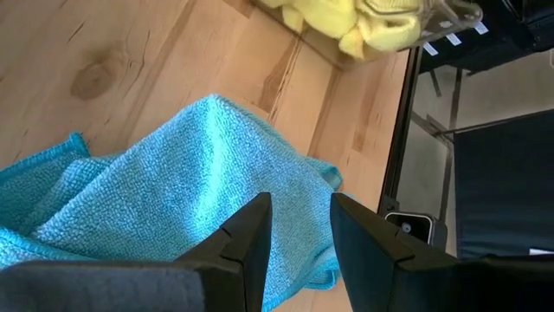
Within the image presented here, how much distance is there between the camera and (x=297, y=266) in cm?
18.6

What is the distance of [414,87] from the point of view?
1.069 feet

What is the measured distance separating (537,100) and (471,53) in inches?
114.56

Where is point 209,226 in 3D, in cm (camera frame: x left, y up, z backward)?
(4.1, -4.0, -16.4)

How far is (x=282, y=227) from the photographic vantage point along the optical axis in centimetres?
17.7

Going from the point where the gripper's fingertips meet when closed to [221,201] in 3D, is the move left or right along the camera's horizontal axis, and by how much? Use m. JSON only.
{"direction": "left", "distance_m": 0.044}

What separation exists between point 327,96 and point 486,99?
2592 mm

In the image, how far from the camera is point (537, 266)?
36mm

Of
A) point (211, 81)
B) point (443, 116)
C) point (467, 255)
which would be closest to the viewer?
point (211, 81)

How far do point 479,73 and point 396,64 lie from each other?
2.478m

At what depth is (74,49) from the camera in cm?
15.9

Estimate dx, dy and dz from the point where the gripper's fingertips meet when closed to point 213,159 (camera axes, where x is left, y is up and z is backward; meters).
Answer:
(0.049, 0.018, -0.055)

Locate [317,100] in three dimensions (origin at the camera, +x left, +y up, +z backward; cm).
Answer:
(-3.4, 5.1, -24.8)

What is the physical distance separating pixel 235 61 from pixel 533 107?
3358 millimetres

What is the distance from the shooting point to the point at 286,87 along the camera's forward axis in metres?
0.232

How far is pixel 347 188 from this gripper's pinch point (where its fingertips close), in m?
0.155

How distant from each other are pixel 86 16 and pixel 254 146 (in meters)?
0.126

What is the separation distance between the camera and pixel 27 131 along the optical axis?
5.69 inches

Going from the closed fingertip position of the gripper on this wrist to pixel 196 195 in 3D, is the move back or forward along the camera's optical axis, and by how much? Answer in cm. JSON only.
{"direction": "forward", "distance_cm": 5.6}

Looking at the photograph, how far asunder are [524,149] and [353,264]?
6.038 ft

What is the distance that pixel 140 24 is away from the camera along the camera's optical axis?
179mm

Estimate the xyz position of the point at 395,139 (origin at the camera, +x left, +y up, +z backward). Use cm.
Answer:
(-12.4, 2.1, -29.8)

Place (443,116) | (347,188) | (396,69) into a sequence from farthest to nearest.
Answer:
1. (443,116)
2. (396,69)
3. (347,188)

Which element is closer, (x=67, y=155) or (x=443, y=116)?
(x=67, y=155)

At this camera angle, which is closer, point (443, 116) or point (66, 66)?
point (66, 66)

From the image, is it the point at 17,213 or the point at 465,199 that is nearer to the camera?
the point at 17,213

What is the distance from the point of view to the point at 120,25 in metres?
0.173
